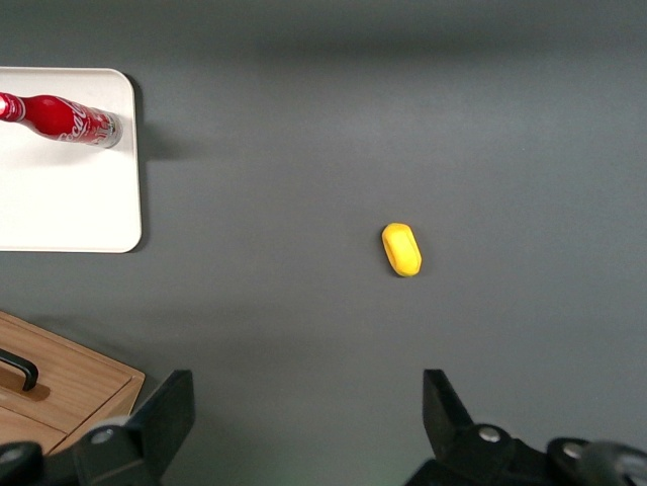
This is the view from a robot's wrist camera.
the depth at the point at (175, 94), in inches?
22.2 in
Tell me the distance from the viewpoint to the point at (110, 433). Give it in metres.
0.098 m
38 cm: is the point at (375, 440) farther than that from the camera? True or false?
True
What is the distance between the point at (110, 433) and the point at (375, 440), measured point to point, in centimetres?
62.6 cm
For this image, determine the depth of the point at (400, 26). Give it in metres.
0.549 m
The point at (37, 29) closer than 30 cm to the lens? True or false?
False
